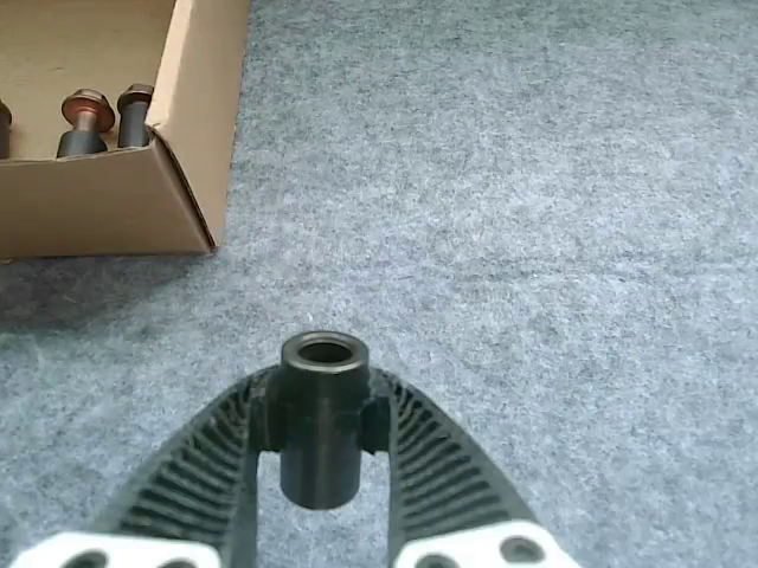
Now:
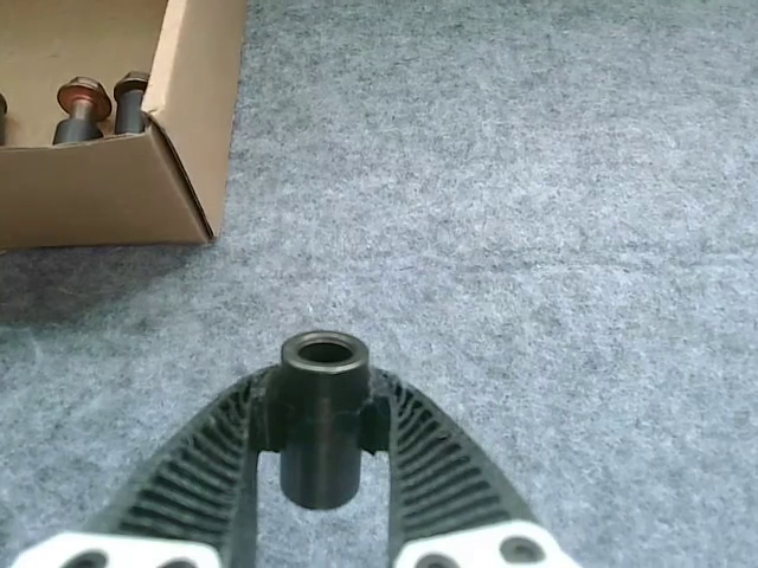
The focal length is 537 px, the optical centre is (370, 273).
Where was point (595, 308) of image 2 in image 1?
[590, 316]
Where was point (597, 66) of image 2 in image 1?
[593, 78]
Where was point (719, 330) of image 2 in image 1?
[713, 339]
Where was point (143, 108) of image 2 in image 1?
[147, 122]
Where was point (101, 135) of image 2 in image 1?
[105, 147]
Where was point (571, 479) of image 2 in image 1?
[568, 487]
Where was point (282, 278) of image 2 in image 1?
[282, 287]
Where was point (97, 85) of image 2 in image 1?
[101, 97]
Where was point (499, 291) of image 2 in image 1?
[496, 300]
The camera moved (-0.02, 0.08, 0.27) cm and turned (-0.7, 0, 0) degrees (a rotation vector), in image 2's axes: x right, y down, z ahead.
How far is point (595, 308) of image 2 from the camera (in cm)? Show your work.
In image 1: (590, 316)
Lens distortion: small
Without the rotation = (590, 316) rotated by (0.7, 0, 0) degrees = (590, 309)
Shift in x = 590 − 595 = -5 px, too small to triangulate
Estimated depth ≈ 18.4 cm
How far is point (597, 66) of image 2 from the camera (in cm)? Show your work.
In image 1: (593, 78)
Lens distortion: small
Without the rotation = (593, 78) rotated by (0.7, 0, 0) degrees = (594, 71)
Shift in y = 71 − 66 = 5 px, too small to triangulate
Estimated depth ≈ 24.1 cm
